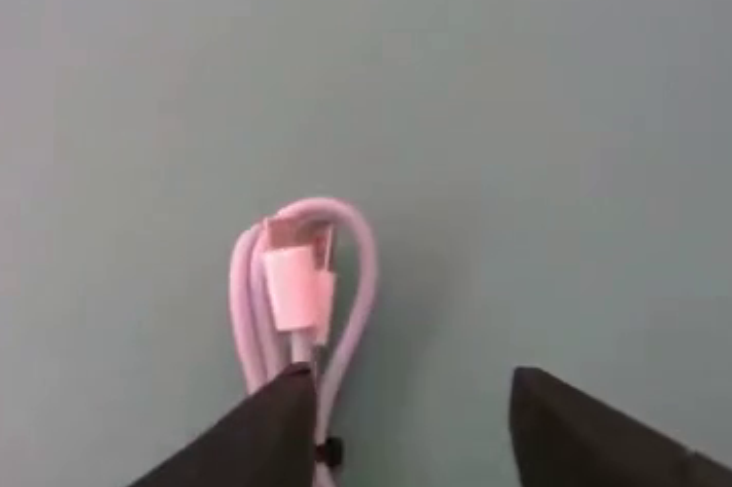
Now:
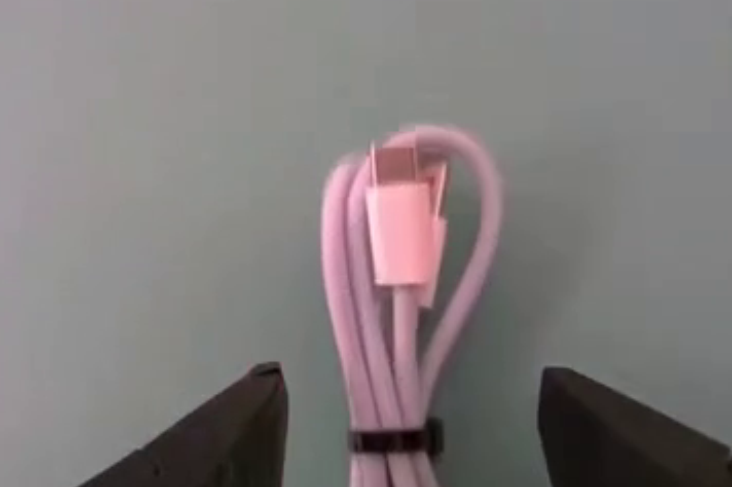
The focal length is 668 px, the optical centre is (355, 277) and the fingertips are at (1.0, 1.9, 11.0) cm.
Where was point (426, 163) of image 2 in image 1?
[314, 228]
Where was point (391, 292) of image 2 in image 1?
[288, 335]
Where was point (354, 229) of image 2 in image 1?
[256, 284]
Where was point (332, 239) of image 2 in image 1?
[238, 292]
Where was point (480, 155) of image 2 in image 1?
[356, 219]
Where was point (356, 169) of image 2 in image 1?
[257, 236]
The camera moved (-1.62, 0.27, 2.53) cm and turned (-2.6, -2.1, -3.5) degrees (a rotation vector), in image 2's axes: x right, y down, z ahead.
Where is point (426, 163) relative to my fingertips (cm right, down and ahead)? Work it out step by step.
Match in image 1: (314, 228)
Lens distortion: small
Without the rotation = (314, 228) rotated by (2.6, 2.1, 3.5) degrees = (342, 196)
Disparity in x = 342 - 426 = -84 px
Pixels from centre = 342 - 355 = -13 px
Depth = (focal length * move right - pixels from centre * move ahead) / disparity = (668 * (-1.62) - (-13) * 2.53) / (-84) = (-1082.16 - (-32.89)) / (-84) = -1049.27 / (-84) = 12.5 cm
Right of the camera = (x - centre x) * depth / focal length = (426 - 355) * 12.5 / 668 = 1.3 cm
Down from the camera = (y - centre y) * depth / focal length = (163 - 277) * 12.5 / 668 = -2.1 cm
Offset = (right, down, depth) - fingertips = (1.3, -2.1, 12.5) - (1.0, 1.9, 11.0) = (0.3, -4.0, 1.5) cm
Would the fingertips close on that exact spot? no
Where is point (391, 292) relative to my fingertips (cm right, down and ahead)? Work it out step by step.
Match in image 1: (288, 335)
Lens distortion: small
Without the rotation = (288, 335) rotated by (2.6, 2.1, 3.5) degrees = (310, 301)
Disparity in x = 310 - 391 = -81 px
Pixels from centre = 310 - 355 = -45 px
Depth = (focal length * move right - pixels from centre * move ahead) / disparity = (668 * (-1.62) - (-45) * 2.53) / (-81) = (-1082.16 - (-113.85)) / (-81) = -968.31 / (-81) = 12.0 cm
Right of the camera = (x - centre x) * depth / focal length = (391 - 355) * 12.0 / 668 = 0.6 cm
Down from the camera = (y - centre y) * depth / focal length = (292 - 277) * 12.0 / 668 = 0.3 cm
Offset = (right, down, depth) - fingertips = (0.6, 0.3, 12.0) - (1.0, 1.9, 11.0) = (-0.4, -1.6, 1.0) cm
Would the fingertips close on that exact spot? maybe
